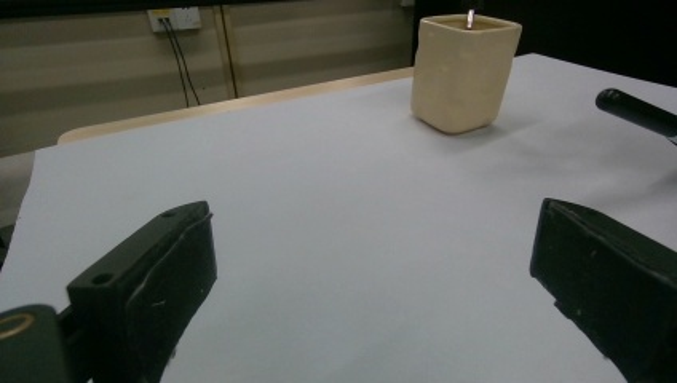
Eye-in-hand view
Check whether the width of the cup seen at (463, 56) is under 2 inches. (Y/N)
N.
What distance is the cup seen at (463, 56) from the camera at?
About 0.329 metres.
